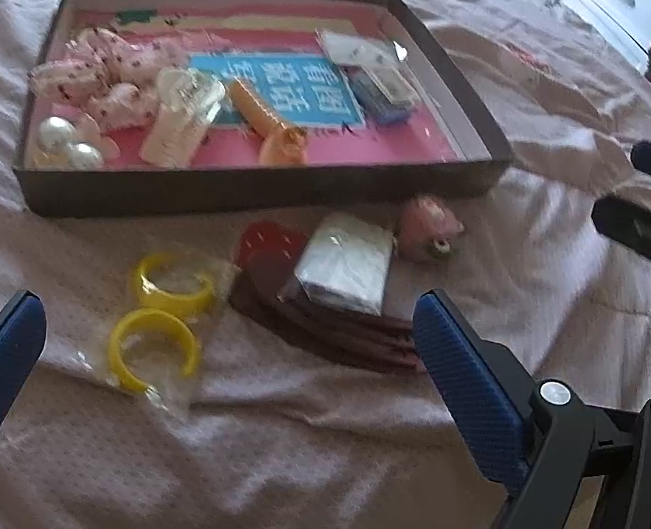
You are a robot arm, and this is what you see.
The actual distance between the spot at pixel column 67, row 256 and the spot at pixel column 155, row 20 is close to 237 millimeters.
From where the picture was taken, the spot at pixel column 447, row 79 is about 338 millimeters away.
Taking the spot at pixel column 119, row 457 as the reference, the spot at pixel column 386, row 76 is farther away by 154 millimeters.
